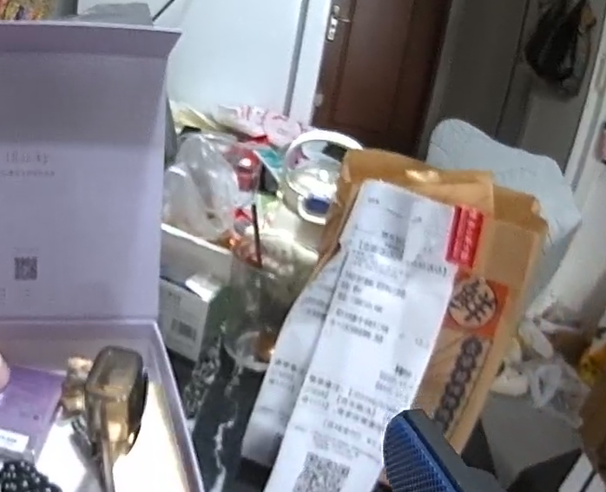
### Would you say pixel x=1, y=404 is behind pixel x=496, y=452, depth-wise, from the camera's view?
No

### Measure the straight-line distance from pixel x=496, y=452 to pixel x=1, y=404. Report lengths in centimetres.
152.5cm

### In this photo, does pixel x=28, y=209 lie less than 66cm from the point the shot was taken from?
Yes

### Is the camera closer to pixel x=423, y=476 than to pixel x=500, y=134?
Yes

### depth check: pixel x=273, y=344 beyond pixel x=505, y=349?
Yes

